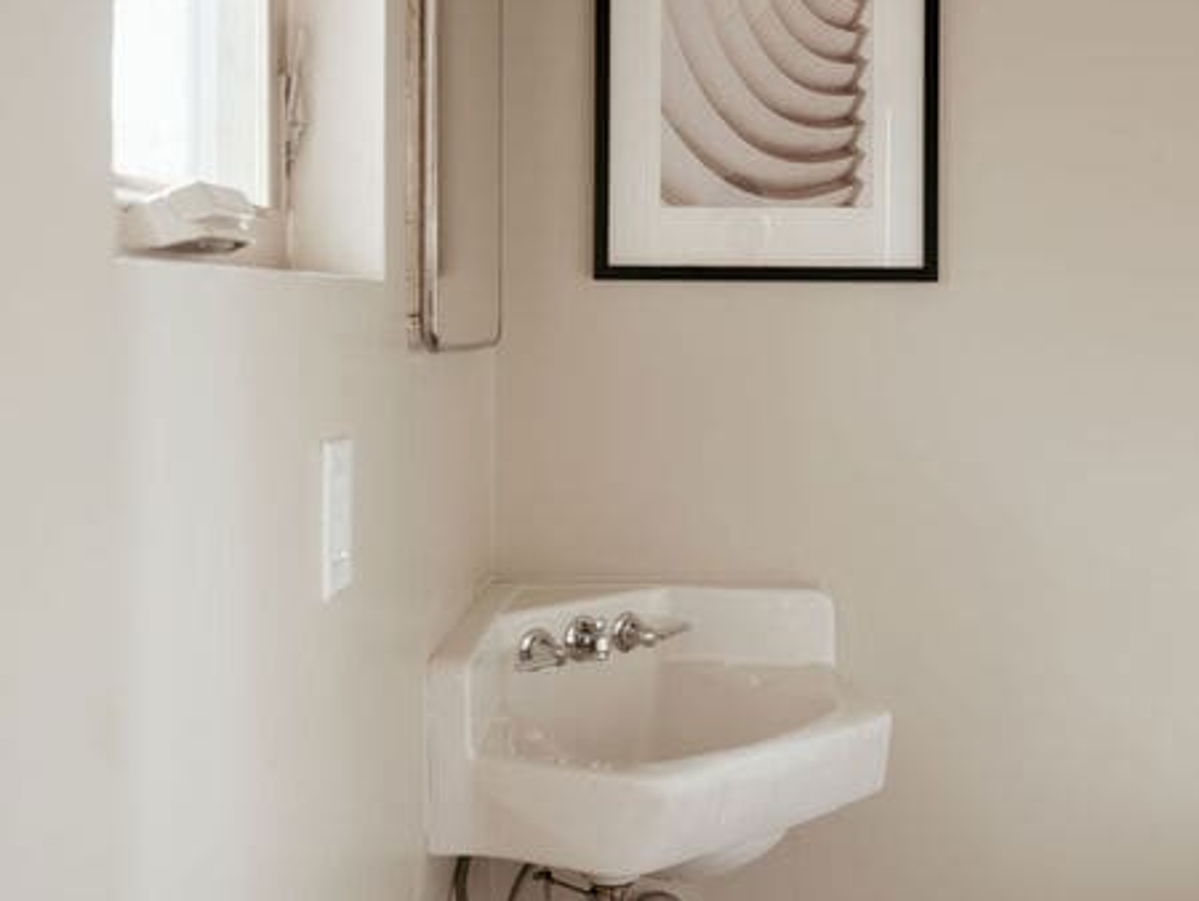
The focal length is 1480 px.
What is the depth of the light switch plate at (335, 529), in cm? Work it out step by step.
Endpoints: (337, 440), (337, 594)
Physical size ≈ 12.7 cm
Apparent size = 594 - 440 = 154 px
Depth = focal length × physical size / apparent size = 1480 × 12.7 / 154 = 122.1 cm
